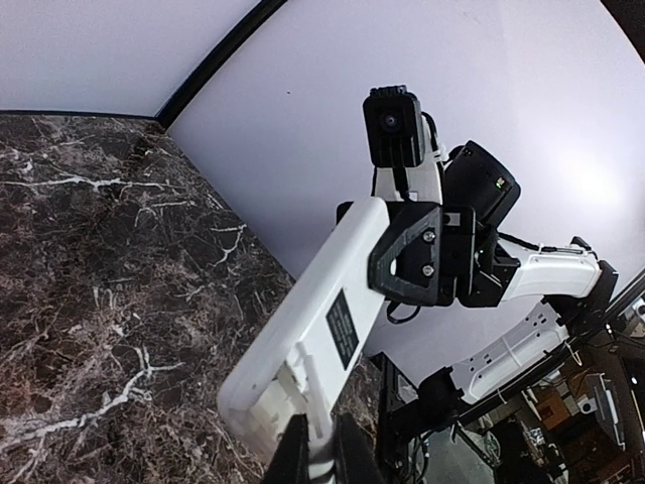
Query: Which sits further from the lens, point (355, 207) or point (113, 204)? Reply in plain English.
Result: Farther: point (113, 204)
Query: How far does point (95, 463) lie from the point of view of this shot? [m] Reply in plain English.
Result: It's 0.186 m away.
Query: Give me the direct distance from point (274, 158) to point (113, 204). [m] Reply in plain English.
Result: ~0.368 m
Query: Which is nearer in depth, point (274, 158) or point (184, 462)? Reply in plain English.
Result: Point (184, 462) is nearer.
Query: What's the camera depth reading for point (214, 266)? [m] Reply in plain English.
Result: Point (214, 266) sits about 0.488 m away.
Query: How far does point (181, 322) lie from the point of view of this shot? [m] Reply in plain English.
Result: Its depth is about 0.367 m.
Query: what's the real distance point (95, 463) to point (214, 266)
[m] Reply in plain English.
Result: Close to 0.329 m.
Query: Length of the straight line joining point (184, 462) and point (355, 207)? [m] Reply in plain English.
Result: That's roughly 0.261 m.
